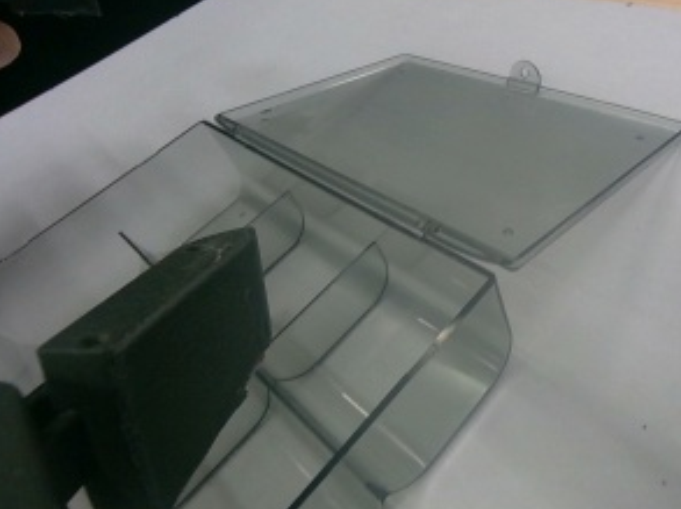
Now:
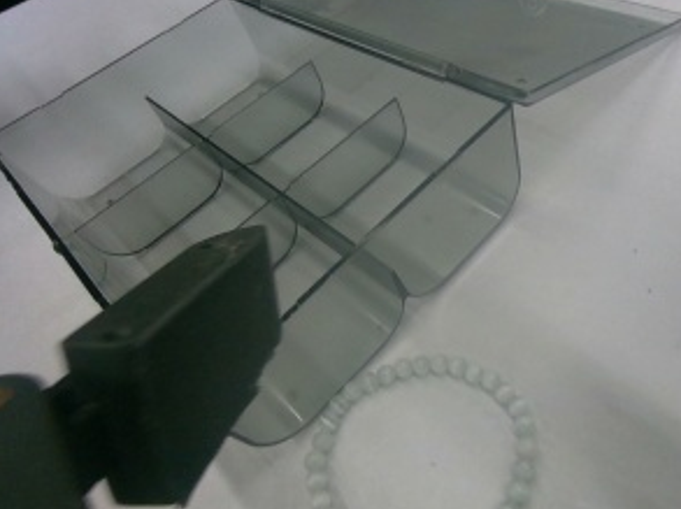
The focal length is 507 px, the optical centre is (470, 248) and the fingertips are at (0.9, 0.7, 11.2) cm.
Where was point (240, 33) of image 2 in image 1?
[219, 154]
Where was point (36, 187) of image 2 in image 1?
out of view
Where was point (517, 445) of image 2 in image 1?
out of view
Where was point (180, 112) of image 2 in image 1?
[158, 241]
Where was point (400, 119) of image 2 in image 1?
[382, 260]
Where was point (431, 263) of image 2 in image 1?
[413, 452]
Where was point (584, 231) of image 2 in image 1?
[585, 399]
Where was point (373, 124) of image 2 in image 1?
[356, 264]
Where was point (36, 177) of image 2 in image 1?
out of view
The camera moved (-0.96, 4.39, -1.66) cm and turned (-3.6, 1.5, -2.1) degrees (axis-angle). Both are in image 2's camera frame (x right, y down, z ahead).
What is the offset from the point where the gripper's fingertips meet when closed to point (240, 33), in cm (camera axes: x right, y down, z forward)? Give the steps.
Same point in image 1: (219, 154)
Lens distortion: small
Corrected for the turn = (219, 154) rotated by (3.6, -1.5, 2.1) degrees = (203, 109)
Shift in y = 109 - 33 = 76 px
Pixels from centre = 109 - 248 = -139 px
Depth = (focal length * move down - pixels from centre * move ahead) / shift = (507 * 4.39 - (-139) * (-1.66)) / 76 = (2225.73 - 230.74) / 76 = 1994.99 / 76 = 26.2 cm
Right of the camera ~ -12.1 cm
Down from the camera ~ -11.2 cm
Offset = (right, down, depth) - fingertips = (-12.1, -11.2, 26.2) - (0.9, 0.7, 11.2) = (-13.0, -11.9, 15.0) cm
Between the fingers? no
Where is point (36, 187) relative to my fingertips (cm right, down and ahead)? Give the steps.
Same point in image 1: out of view, so can't triangulate
Depth ~ 20.7 cm
Right of the camera ~ -18.0 cm
Down from the camera ~ -2.5 cm
Offset = (right, down, depth) - fingertips = (-18.0, -2.5, 20.7) - (0.9, 0.7, 11.2) = (-18.9, -3.2, 9.5) cm
Between the fingers? no
